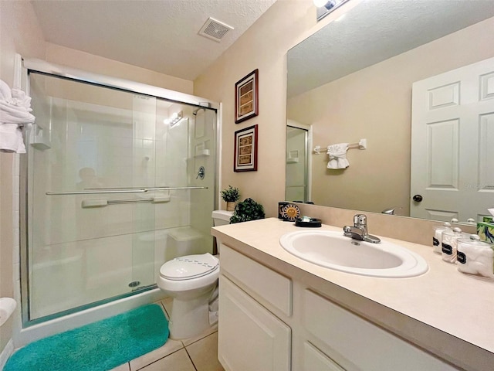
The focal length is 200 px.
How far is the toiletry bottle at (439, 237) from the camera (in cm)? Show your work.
Opposite edges: (446, 222), (435, 252)
True size: about 11.4 cm
Apparent size = sqrt((446 - 435)^2 + (252 - 222)^2) = 32 px
Depth = focal length * true size / apparent size = 200 * 11.4 / 32 = 71.2 cm
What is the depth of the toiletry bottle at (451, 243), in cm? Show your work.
Opposite edges: (455, 227), (447, 262)
True size: about 11.2 cm
Apparent size = sqrt((455 - 447)^2 + (262 - 227)^2) = 36 px
Depth = focal length * true size / apparent size = 200 * 11.2 / 36 = 62.2 cm
